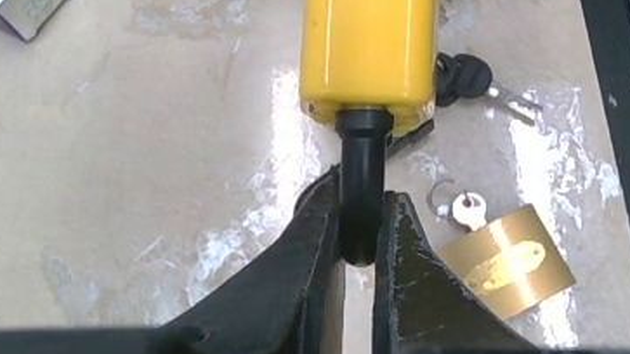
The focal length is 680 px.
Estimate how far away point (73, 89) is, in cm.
42.2
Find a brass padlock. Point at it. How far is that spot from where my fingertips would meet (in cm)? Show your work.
Where the fingertips would meet: pixel (364, 209), depth ~ 14.8 cm
Brass padlock: pixel (507, 261), depth ~ 36.7 cm
Ahead = object depth - fingertip depth = 36.7 - 14.8 = 21.9 cm
Right of the fingertips ~ 6.6 cm
Down from the fingertips ~ 6.4 cm
Straight-line distance = sqrt(ahead**2 + right**2 + down**2) = sqrt(21.9**2 + 6.6**2 + 6.4**2) = 23.8 cm
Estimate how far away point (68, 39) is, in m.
0.43
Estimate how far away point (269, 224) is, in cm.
39.0
